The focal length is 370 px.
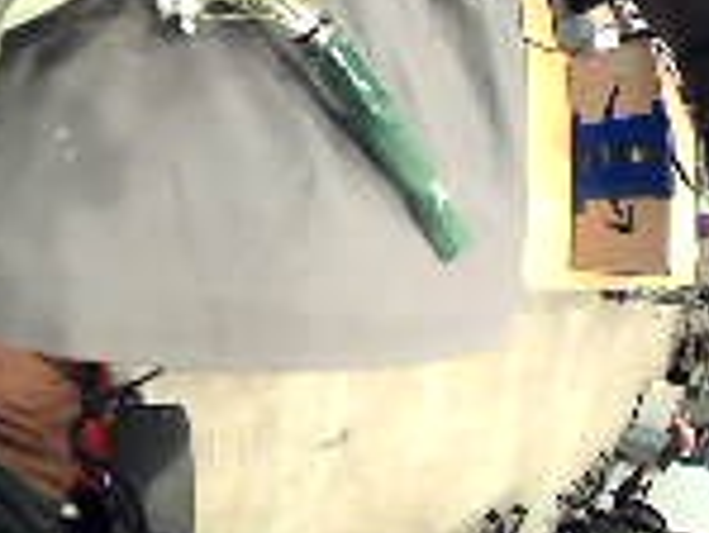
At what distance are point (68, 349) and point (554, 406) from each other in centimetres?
273.8

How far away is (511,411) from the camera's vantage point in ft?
6.483

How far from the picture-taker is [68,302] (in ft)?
0.580

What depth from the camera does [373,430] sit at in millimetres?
1429

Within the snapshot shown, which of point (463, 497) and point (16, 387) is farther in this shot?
point (463, 497)

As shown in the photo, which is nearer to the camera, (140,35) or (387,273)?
(140,35)

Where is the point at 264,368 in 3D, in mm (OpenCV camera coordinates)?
(-62, 75, 259)

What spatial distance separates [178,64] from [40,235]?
5.43 inches

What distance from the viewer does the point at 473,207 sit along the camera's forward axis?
366 mm

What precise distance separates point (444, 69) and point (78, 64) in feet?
1.039

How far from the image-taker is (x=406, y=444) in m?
1.547

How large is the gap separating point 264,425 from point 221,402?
0.178 m

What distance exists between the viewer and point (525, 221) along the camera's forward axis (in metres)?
0.426

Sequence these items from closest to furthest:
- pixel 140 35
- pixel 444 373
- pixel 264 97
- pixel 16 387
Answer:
pixel 140 35, pixel 264 97, pixel 16 387, pixel 444 373

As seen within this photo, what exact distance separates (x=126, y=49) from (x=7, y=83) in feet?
0.254

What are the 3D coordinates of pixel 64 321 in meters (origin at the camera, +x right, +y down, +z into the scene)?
(-0.167, 0.041, 0.177)

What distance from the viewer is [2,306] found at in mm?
153

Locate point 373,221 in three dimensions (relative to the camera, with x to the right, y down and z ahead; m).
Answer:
(0.016, -0.036, 0.298)

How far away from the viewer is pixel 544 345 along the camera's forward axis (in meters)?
2.084

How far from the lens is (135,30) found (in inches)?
6.66

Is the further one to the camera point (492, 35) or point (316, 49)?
point (492, 35)

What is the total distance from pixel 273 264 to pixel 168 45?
0.165 meters

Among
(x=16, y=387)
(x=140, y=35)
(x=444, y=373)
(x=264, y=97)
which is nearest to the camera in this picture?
(x=140, y=35)
